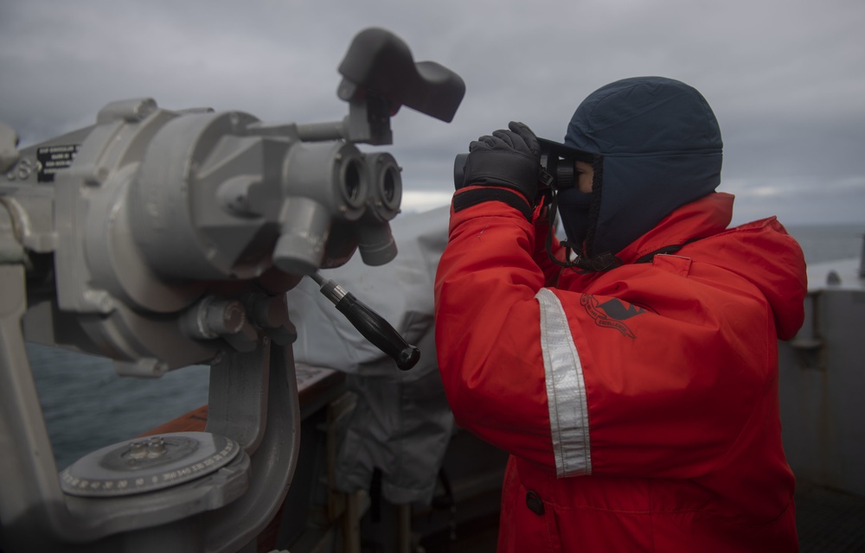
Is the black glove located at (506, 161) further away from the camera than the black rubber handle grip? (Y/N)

Y

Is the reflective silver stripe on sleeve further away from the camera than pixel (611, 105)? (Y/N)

N

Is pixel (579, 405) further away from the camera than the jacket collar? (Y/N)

N

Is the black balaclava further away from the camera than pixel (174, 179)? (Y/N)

Y

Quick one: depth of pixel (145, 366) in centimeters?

78.1

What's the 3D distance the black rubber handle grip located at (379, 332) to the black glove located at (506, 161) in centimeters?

37.3

